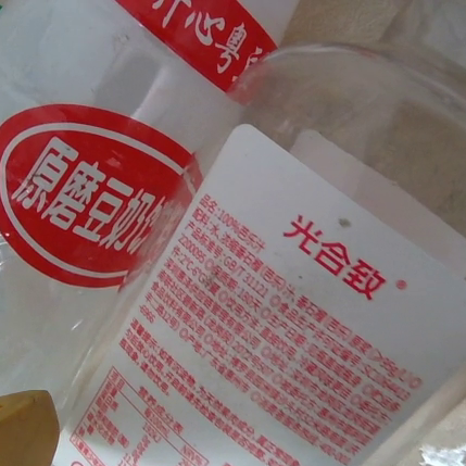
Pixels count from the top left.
If I put my fingers on the right side of the red oval label at column 82, row 179, from the camera's view, are they between the red oval label at column 82, row 179 and the red printed label at column 215, row 35?

Yes

Dragging the mouse pointer from the red oval label at column 82, row 179 to the red printed label at column 215, row 35 in this image, which way would it move, right or left?

Right

